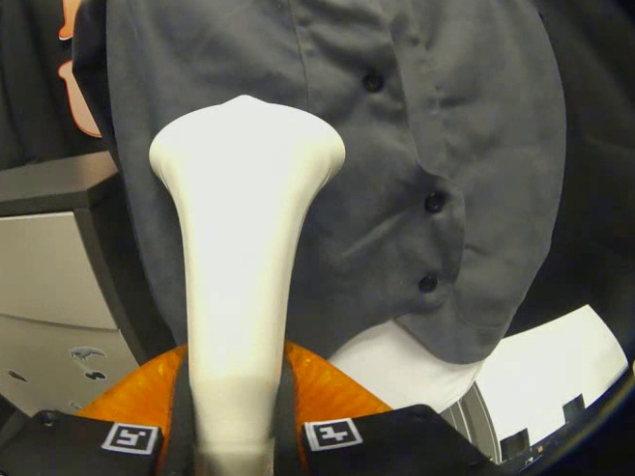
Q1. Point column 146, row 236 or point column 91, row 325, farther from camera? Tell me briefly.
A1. point column 91, row 325

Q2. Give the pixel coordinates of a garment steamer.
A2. column 241, row 238

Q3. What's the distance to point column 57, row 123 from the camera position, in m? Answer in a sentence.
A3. It's roughly 0.752 m from the lens.

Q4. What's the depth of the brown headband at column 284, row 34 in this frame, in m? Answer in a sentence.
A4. I don't see a brown headband.

